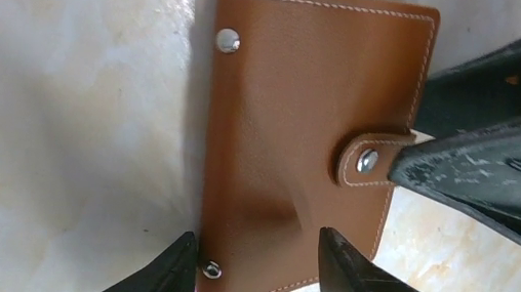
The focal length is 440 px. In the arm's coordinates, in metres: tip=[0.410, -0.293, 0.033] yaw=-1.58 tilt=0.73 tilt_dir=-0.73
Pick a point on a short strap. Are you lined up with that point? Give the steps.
Short strap: pixel (366, 156)
Spot straight below the gripper: (259, 238)
Offset right in the image ≈ 0.039 m
Offset up in the image ≈ 0.025 m
Image right, in the arm's axes = (cos(yaw), sin(yaw)) = (cos(-1.58), sin(-1.58)) = (-0.009, -1.000)
Image up, in the arm's axes = (-sin(yaw), cos(yaw)) = (1.000, -0.009)
Move = offset right × image right + offset up × image up = 0.039 × (-0.009, -1.000) + 0.025 × (1.000, -0.009) = (0.025, -0.039) m
Target = tip + move = (0.410, -0.293) + (0.025, -0.039) = (0.435, -0.332) m
Distance to move = √(0.025² + (-0.039)²) = 0.046 m
Lined up (within 0.02 m)? 0.046 ≥ 0.02, so no
